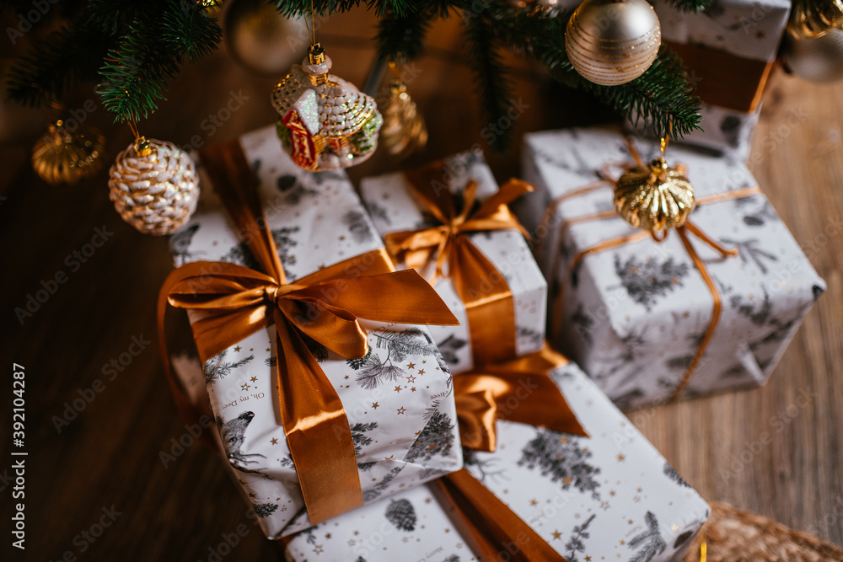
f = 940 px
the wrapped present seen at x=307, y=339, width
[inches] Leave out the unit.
7.8

